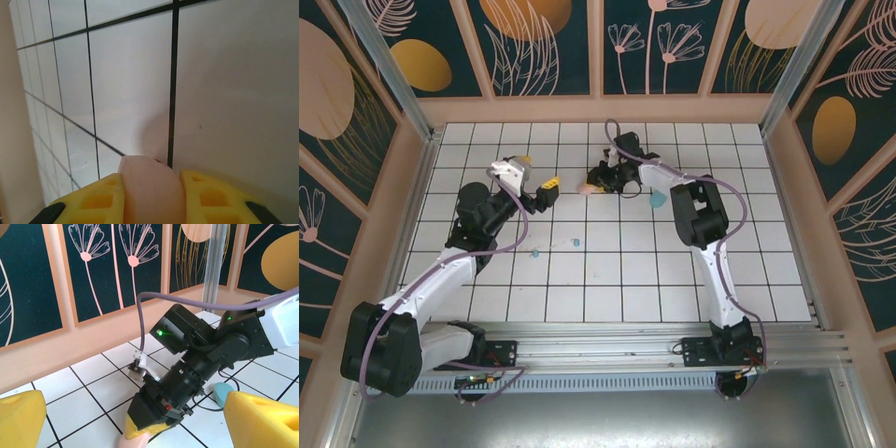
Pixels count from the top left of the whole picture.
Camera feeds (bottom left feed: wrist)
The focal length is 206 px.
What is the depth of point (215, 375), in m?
0.51
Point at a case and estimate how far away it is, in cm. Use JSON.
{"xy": [132, 441], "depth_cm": 33.4}
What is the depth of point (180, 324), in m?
0.32
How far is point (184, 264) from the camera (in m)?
0.73
